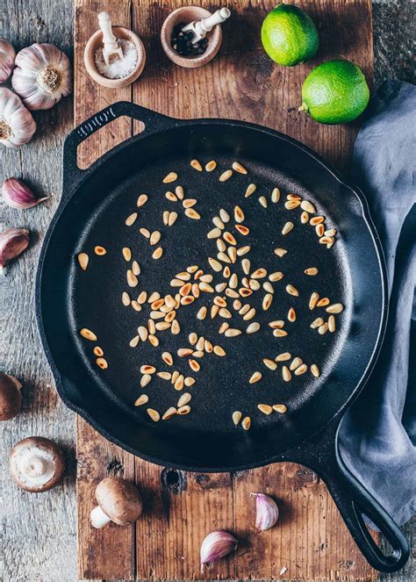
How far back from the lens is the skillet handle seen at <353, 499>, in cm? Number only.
71.6
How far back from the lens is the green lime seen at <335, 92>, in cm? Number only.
72.1
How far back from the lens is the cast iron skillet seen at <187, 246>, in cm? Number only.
77.8
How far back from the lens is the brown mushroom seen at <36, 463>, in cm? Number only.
78.3
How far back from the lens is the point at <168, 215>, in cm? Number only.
77.9
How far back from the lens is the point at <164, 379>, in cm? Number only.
77.9
